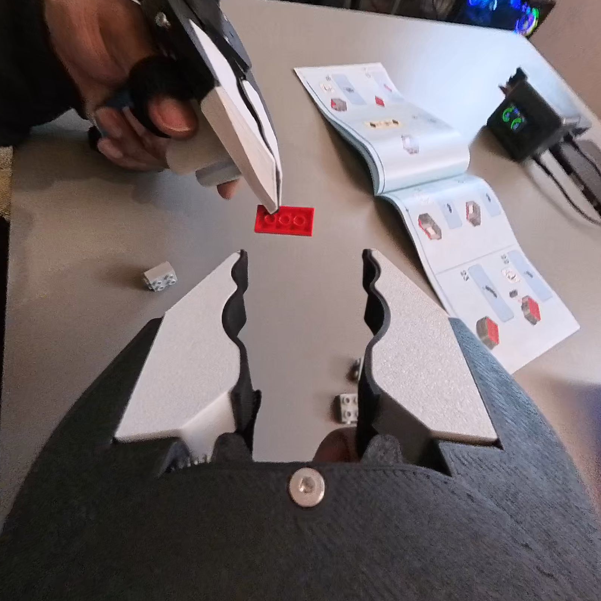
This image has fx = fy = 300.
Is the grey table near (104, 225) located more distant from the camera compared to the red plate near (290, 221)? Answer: yes
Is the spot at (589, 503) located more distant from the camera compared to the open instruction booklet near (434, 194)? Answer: no
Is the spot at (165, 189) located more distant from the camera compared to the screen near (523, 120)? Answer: no
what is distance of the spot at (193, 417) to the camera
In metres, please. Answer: around 0.067 m
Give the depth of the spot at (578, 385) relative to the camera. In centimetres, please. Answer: around 25.4 cm
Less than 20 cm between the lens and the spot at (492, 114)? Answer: no
